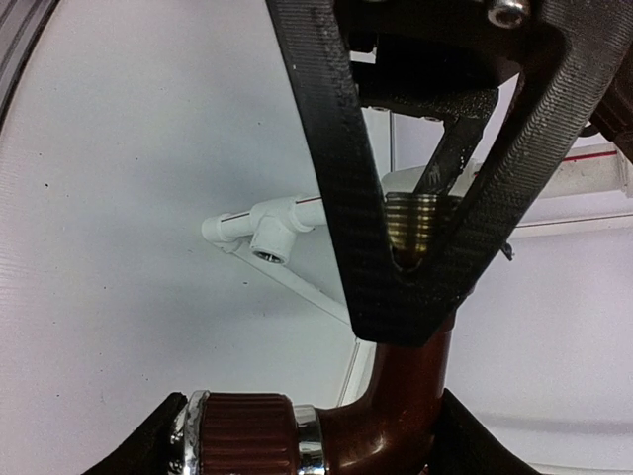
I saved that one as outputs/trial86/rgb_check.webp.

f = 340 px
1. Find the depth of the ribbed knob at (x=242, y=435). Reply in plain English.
6.3 centimeters, roughly.
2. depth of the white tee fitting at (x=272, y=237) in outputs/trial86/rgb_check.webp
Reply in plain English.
Roughly 28.8 centimeters from the viewpoint.
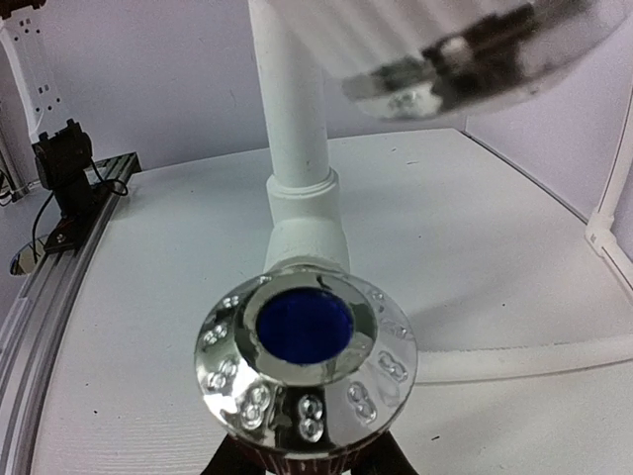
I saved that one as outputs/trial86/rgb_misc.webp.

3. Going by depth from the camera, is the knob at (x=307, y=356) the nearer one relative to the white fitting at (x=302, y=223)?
yes
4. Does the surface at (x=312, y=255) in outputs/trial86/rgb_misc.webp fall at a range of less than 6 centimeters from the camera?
no
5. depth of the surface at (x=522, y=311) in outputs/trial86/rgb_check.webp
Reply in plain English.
The depth is 54.8 centimeters.
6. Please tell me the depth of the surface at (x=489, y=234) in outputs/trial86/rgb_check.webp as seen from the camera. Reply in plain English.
It's 6.0 centimeters away.
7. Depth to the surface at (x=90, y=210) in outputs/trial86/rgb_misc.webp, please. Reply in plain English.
I'd estimate 47.2 centimeters.
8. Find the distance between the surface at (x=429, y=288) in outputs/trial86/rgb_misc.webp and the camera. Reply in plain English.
Maybe 33.2 centimeters.
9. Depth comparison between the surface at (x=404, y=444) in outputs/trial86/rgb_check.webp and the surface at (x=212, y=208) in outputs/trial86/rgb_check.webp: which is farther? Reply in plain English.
Farther: the surface at (x=212, y=208) in outputs/trial86/rgb_check.webp
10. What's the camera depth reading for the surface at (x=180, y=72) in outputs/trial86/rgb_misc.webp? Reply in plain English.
Roughly 55.7 centimeters from the viewpoint.
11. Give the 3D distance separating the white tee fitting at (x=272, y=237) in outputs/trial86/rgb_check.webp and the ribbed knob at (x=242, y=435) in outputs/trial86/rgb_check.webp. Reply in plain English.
roughly 22.9 centimeters
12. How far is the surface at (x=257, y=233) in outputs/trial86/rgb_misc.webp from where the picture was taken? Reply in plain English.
Somewhere near 43.0 centimeters.
